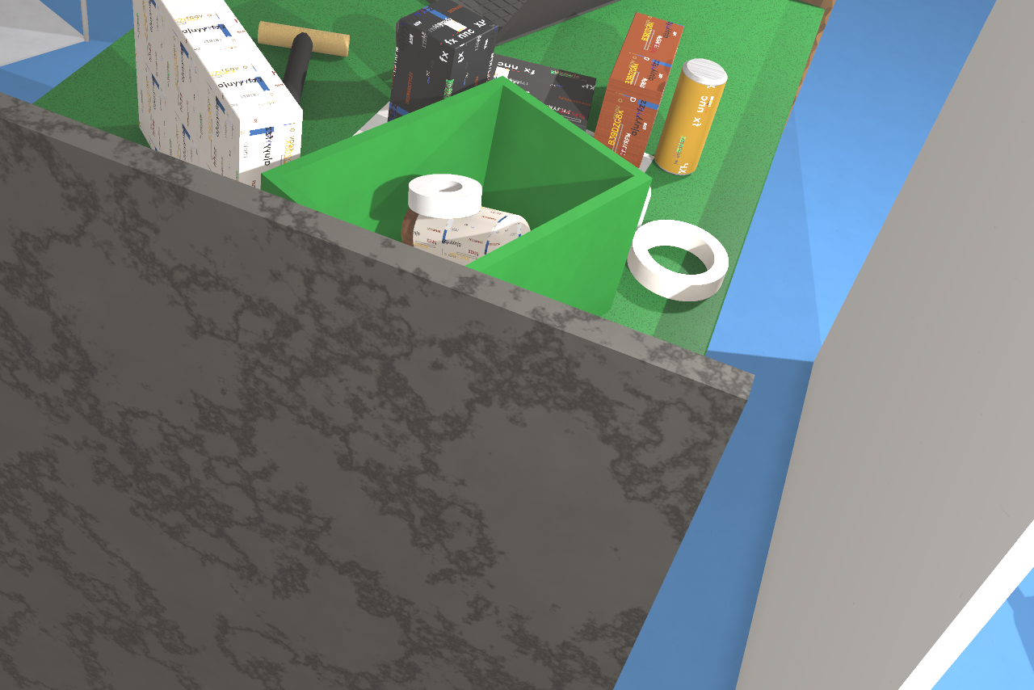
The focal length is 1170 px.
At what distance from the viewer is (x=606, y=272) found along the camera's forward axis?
115.7 centimetres

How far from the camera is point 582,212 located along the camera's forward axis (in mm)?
1048

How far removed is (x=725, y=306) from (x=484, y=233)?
4.431 ft

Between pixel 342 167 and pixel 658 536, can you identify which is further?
pixel 342 167

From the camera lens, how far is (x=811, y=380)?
2.20 m

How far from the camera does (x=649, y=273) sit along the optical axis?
1.25 m

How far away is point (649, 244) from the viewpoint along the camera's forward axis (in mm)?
1298

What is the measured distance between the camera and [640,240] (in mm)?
1276

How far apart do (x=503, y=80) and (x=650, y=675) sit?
3.091ft

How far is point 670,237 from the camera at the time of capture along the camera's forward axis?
1310 millimetres

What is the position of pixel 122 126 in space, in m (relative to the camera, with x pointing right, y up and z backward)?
(-0.435, 0.241, -1.295)

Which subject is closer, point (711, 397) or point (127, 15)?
point (711, 397)

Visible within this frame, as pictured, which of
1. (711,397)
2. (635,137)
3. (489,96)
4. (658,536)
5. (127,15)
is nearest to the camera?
(711,397)

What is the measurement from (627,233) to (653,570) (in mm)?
504

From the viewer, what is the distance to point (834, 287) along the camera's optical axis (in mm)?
2448

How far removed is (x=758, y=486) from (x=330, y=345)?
1463 millimetres

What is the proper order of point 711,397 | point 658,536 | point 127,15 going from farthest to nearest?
point 127,15 → point 658,536 → point 711,397

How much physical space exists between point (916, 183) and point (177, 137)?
3.834 ft

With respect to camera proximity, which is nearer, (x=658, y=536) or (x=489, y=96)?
(x=658, y=536)

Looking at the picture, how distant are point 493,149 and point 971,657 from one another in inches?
46.55

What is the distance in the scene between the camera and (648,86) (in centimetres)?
134.4

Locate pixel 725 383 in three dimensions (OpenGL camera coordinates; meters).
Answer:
(0.106, -0.019, -0.595)

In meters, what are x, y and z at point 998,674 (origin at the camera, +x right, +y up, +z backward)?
(0.748, -0.512, -1.825)
